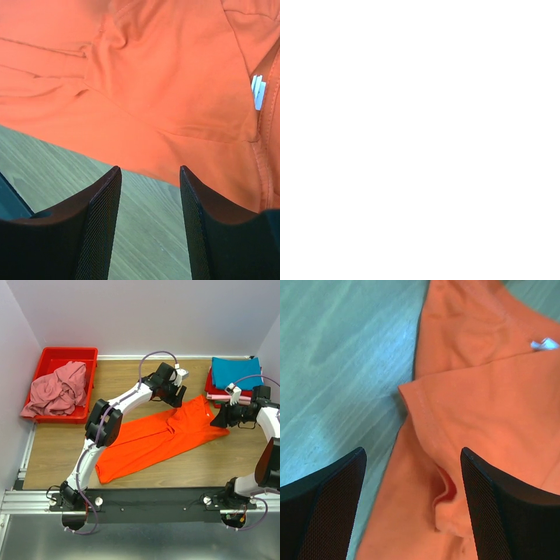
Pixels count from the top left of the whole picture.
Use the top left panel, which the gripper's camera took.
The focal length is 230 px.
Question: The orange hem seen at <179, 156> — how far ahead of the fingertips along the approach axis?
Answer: Around 5.9 centimetres

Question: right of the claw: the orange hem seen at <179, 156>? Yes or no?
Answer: Yes

